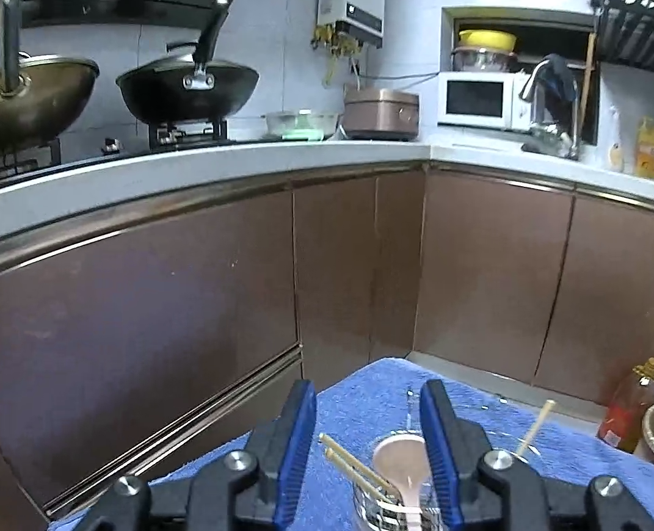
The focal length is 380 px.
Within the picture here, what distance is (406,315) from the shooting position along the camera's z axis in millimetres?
1191

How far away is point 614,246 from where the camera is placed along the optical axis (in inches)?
31.58

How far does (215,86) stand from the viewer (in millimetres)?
657

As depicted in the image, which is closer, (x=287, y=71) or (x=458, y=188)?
(x=458, y=188)

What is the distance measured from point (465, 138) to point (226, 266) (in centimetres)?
132.8

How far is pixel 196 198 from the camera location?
0.48 metres

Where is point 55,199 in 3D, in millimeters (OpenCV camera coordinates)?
(-290, -75, 318)

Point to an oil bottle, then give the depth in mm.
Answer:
(628,412), 711 mm

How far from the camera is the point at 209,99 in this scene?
0.68 metres

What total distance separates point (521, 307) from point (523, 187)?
36.8 centimetres

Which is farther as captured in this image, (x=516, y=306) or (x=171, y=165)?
(x=516, y=306)

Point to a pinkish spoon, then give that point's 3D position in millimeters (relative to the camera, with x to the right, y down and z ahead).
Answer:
[405, 467], at (57, 155, 253)

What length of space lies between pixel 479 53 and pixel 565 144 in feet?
1.90

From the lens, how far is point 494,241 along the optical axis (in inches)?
40.47

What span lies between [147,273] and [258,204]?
212mm

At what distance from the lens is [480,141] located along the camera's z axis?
1.46 meters

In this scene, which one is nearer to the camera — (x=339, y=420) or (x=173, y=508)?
(x=173, y=508)

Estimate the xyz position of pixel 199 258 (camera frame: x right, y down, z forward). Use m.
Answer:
(-0.180, -0.012, 0.508)

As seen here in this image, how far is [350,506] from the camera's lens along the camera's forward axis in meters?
0.34
